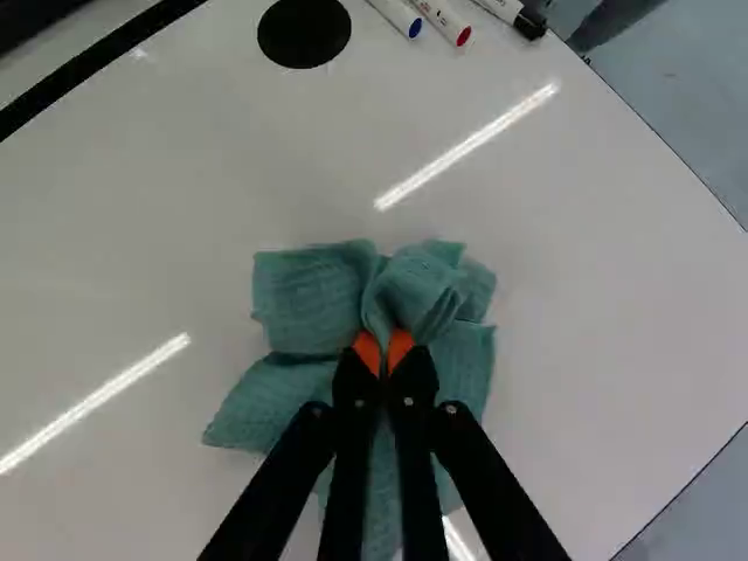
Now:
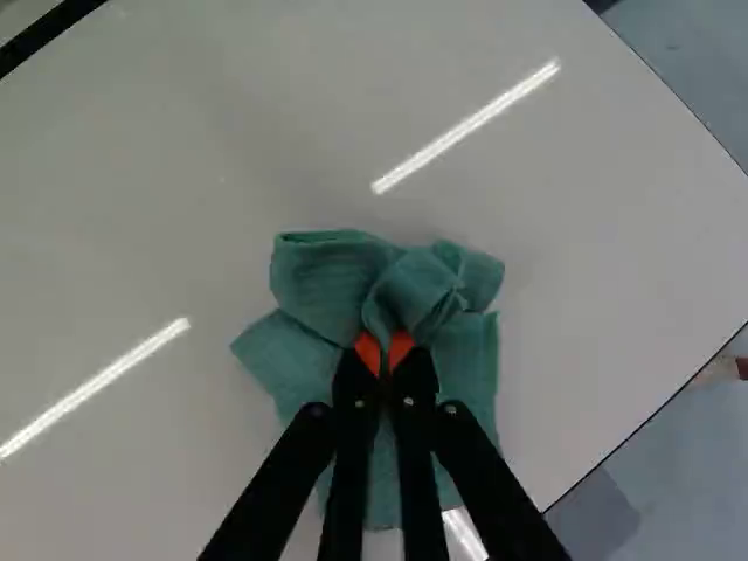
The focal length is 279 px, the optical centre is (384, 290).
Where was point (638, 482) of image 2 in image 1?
hidden
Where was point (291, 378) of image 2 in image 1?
hidden
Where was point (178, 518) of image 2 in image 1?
out of view
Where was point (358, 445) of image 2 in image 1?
on the gripper
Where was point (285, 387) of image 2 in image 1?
hidden
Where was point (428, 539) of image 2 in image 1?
on the gripper
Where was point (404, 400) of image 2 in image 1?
on the gripper
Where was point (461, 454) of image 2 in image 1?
on the gripper
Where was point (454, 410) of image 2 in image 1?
on the gripper
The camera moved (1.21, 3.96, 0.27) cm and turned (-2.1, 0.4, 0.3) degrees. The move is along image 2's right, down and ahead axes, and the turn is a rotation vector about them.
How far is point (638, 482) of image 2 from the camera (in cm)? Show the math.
Match in image 1: hidden, so can't triangulate
Depth by eye ≈ 89.6 cm
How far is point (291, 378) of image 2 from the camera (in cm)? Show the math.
Match in image 1: hidden, so can't triangulate
Depth by eye ≈ 17.6 cm
